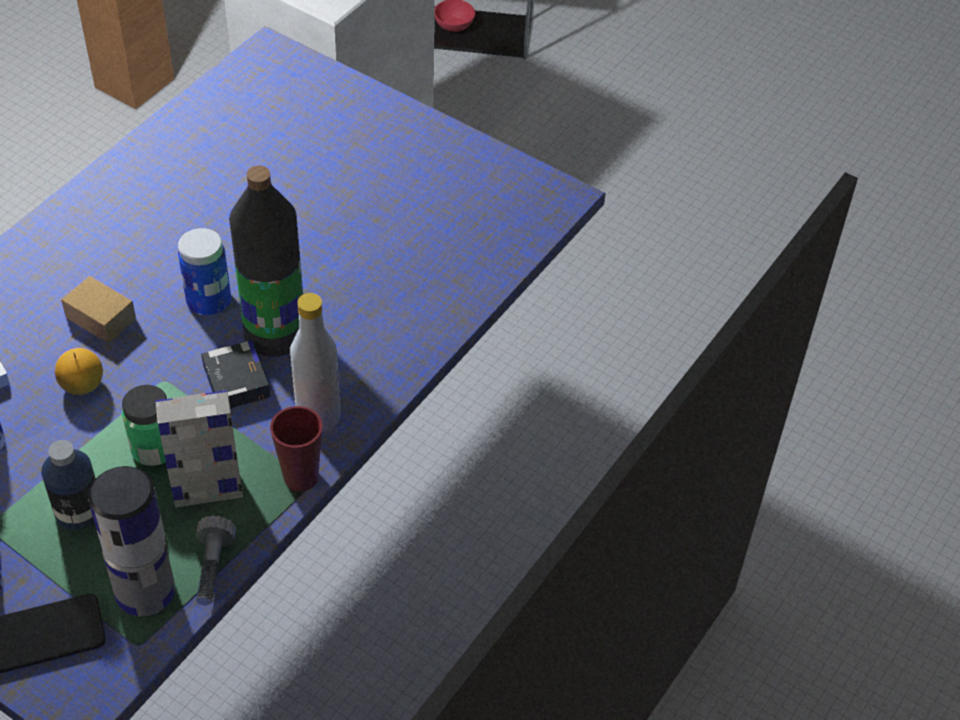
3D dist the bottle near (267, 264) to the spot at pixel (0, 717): 1.16 m
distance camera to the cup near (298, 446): 1.97 m
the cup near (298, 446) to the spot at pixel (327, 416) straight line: 0.14 m
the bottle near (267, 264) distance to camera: 2.06 m
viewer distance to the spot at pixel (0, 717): 2.75 m
